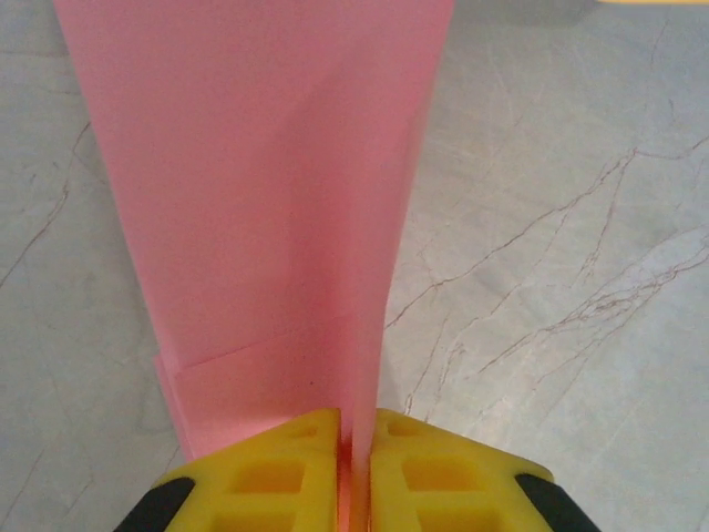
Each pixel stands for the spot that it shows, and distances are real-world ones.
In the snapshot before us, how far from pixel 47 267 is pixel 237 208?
0.146 ft

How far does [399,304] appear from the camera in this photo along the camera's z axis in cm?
10.9

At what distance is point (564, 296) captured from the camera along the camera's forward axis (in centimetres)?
11.8

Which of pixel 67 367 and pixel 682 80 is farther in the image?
pixel 682 80

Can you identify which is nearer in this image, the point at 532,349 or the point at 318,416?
the point at 318,416

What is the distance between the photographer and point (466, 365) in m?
0.11

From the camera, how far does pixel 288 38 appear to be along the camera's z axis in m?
0.11

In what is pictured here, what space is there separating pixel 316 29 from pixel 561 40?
7.8cm

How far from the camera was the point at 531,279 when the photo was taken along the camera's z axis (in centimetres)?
11.7

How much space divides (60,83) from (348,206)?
7.7cm

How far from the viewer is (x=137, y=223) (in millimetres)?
100

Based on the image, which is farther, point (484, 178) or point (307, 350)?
point (484, 178)

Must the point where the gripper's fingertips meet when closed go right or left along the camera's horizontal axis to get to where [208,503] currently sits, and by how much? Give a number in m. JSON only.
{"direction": "left", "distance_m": 0.019}

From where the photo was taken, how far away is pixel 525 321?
11.4 cm

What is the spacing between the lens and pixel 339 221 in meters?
0.11

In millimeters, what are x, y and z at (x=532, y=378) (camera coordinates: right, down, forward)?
(47, 29, 111)

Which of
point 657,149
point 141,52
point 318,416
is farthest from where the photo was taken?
point 657,149

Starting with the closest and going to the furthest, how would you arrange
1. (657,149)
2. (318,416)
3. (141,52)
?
1. (318,416)
2. (141,52)
3. (657,149)

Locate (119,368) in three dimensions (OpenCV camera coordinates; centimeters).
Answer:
(-5.1, 2.2, 9.6)

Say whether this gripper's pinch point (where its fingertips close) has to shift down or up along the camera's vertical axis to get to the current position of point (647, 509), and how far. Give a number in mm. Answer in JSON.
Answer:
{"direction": "down", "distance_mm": 26}

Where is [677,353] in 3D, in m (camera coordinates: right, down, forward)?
(0.092, 0.024, 0.120)

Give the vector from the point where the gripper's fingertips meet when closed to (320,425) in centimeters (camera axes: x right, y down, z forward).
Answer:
(-0.6, -0.6, -1.2)

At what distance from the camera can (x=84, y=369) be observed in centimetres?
9.5

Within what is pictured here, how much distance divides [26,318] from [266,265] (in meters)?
0.05

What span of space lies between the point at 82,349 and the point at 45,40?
77mm

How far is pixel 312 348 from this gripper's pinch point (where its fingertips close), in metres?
0.02

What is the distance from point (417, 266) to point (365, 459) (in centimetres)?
5.2
